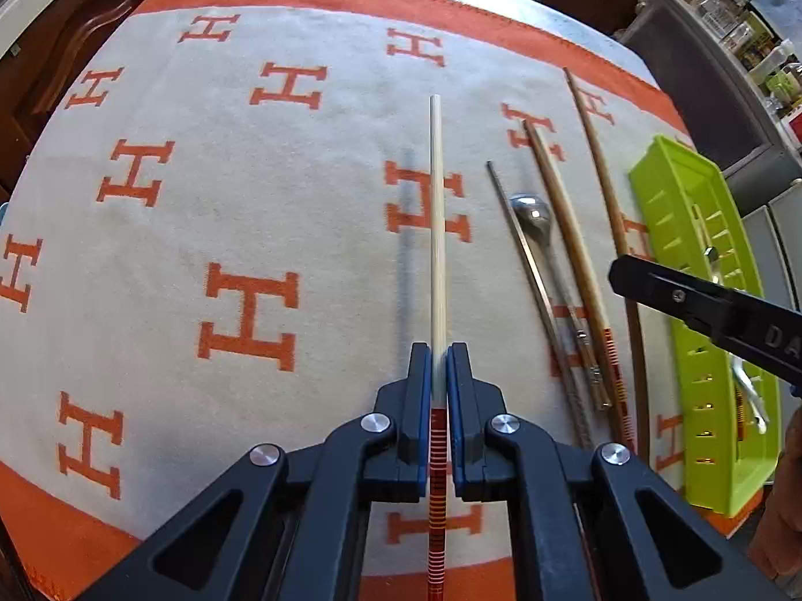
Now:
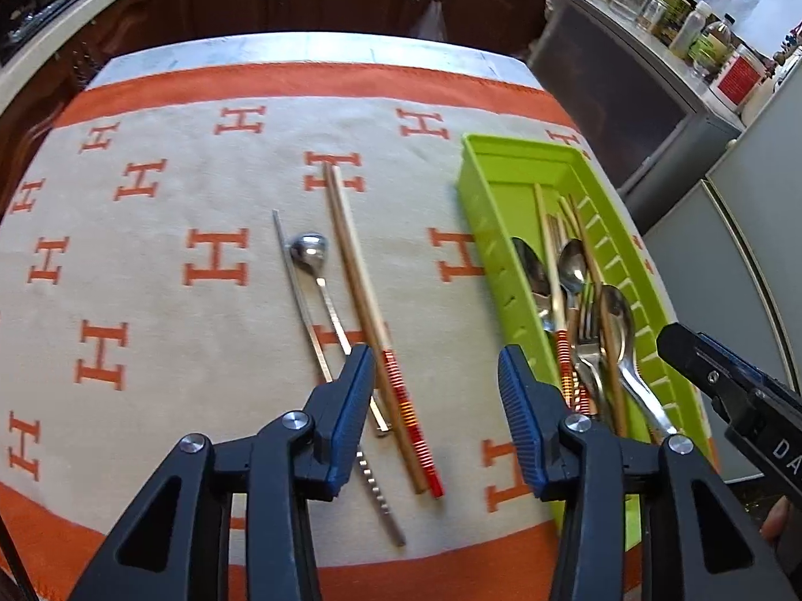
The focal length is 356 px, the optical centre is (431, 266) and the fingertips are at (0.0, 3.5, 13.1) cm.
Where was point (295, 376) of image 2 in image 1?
[534, 352]
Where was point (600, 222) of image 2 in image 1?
[728, 235]
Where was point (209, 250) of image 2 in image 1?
[417, 192]
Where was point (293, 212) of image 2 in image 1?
[505, 166]
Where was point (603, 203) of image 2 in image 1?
[732, 219]
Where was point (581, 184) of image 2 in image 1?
[715, 198]
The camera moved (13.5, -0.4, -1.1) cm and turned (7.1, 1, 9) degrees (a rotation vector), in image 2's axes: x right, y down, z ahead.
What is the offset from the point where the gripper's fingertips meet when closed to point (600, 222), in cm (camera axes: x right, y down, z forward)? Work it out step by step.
In image 1: (728, 235)
Lens distortion: too large to triangulate
Depth ≈ 27.4 cm
Right of the camera ≈ 14.2 cm
Down from the camera ≈ -3.7 cm
From the fingertips = (right, down, depth) - fingertips = (14.2, -3.7, 27.4) - (0.0, 3.5, 13.1) = (14.2, -7.2, 14.3) cm
Is that point where the fingertips would close? no
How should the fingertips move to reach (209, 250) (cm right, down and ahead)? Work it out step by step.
In image 1: (417, 192)
Lens distortion: too large to triangulate
Depth ≈ 20.8 cm
Right of the camera ≈ -15.1 cm
Down from the camera ≈ -1.1 cm
From the fingertips = (right, down, depth) - fingertips = (-15.1, -1.1, 20.8) - (0.0, 3.5, 13.1) = (-15.1, -4.6, 7.7) cm
Is that point where the fingertips would close? no
